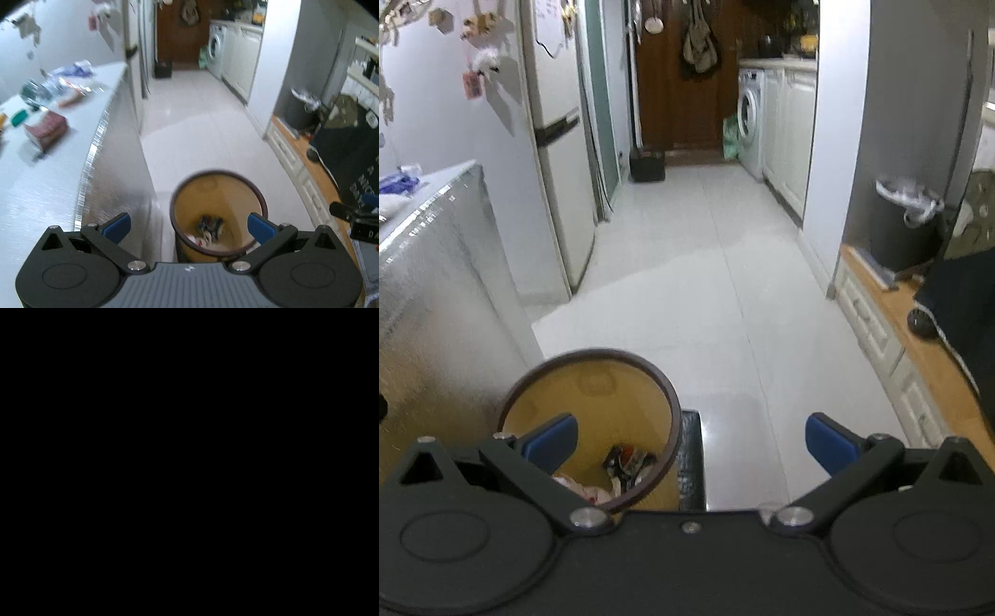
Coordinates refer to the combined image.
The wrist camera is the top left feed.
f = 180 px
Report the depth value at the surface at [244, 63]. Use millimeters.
1524 millimeters

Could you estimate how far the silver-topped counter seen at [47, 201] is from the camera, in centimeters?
14.0 centimeters

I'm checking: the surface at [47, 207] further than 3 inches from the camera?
Yep

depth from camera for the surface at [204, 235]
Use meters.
0.602 meters

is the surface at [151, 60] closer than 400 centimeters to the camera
Yep

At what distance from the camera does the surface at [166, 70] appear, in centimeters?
213.9 centimeters

